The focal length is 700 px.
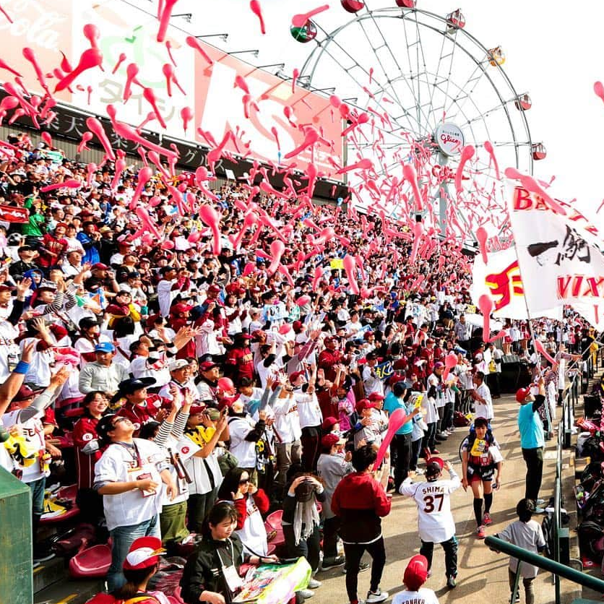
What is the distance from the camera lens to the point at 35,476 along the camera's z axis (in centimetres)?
474

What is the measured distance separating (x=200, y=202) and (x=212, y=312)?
382 inches

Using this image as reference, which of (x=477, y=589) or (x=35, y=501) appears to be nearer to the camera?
(x=35, y=501)

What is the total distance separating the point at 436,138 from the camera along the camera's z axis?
33.2m

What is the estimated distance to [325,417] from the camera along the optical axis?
8.58m

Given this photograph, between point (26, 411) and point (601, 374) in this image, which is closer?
point (26, 411)

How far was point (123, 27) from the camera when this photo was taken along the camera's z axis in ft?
65.1

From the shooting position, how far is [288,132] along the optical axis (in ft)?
90.7

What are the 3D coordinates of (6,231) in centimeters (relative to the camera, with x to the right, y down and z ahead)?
(-406, -97, 953)

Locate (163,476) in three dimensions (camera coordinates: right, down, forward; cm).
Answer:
(-92, 116, 463)

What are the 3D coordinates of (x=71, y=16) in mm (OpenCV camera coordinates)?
(-6028, -7443, 18166)

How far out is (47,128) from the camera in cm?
1885

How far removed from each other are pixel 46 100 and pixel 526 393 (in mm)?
14467

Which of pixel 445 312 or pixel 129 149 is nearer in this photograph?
pixel 445 312

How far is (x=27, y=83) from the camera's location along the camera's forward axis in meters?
17.3

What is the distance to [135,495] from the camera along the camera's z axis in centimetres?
434

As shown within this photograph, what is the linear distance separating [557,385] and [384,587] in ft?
27.3

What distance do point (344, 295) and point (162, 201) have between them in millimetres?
4797

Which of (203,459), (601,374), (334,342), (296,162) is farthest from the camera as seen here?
(296,162)

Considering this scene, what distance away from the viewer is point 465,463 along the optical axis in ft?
23.0

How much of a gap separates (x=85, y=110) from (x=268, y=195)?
7.90 metres

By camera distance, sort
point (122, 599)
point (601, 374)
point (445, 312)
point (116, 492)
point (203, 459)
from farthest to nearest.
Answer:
1. point (601, 374)
2. point (445, 312)
3. point (203, 459)
4. point (116, 492)
5. point (122, 599)

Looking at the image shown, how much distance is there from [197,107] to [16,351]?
60.3 ft
